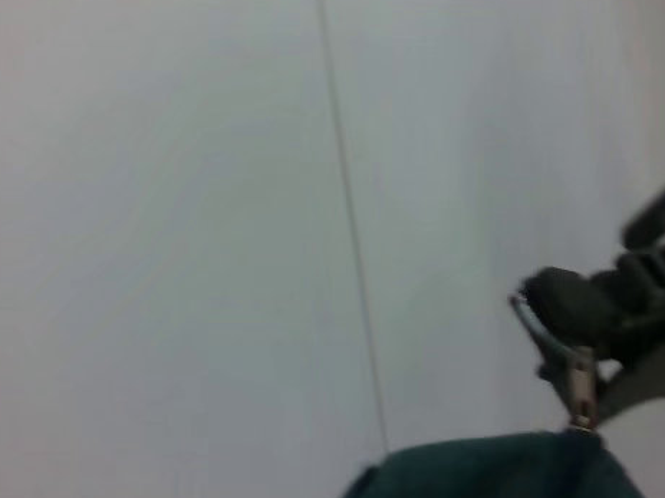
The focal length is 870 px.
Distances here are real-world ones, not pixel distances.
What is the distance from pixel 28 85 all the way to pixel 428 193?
0.42 meters

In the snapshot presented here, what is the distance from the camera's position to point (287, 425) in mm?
626

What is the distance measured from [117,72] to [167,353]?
0.20 m

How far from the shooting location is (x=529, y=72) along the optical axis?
1079 mm

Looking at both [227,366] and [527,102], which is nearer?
[227,366]

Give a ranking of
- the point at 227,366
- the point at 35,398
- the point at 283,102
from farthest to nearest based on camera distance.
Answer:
the point at 283,102 > the point at 227,366 > the point at 35,398

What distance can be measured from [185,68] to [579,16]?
778mm

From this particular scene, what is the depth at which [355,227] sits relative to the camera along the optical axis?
29.34 inches

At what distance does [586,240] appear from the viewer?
1066mm

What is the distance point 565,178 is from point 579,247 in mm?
86

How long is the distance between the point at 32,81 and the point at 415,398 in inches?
15.83

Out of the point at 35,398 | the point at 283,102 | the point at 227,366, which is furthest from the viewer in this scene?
the point at 283,102

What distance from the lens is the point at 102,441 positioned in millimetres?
509

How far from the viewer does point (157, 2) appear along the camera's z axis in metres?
0.64

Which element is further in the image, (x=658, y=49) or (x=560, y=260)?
(x=658, y=49)

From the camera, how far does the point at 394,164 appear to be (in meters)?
0.81

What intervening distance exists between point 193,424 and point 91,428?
7.7 cm

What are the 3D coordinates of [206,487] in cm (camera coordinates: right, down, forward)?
(-8.1, 15.2, 55.8)

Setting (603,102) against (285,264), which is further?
(603,102)

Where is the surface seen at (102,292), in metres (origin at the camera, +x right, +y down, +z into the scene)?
(-0.142, 0.027, 0.534)

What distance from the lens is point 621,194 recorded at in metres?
1.18

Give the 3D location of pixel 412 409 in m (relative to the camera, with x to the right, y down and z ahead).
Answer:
(0.067, 0.134, 0.736)

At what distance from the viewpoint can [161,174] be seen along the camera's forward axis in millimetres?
596
